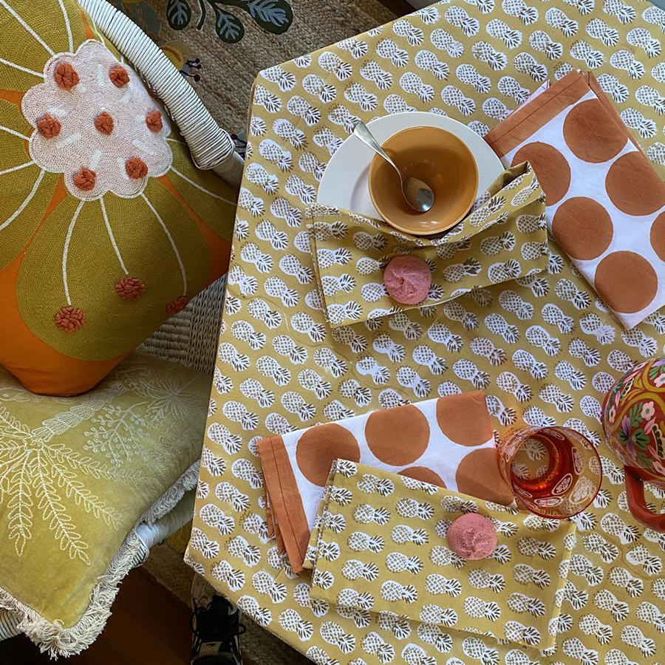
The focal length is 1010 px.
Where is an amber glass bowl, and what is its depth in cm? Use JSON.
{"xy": [430, 169], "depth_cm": 96.0}
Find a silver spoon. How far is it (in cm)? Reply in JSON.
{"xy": [408, 184], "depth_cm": 96.3}
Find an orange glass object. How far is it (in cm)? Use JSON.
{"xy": [550, 470], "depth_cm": 95.0}
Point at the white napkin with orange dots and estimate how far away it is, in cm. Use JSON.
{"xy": [386, 447], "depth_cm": 96.7}
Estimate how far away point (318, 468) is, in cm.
96.3
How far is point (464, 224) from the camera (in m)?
0.943
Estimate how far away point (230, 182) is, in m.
1.140
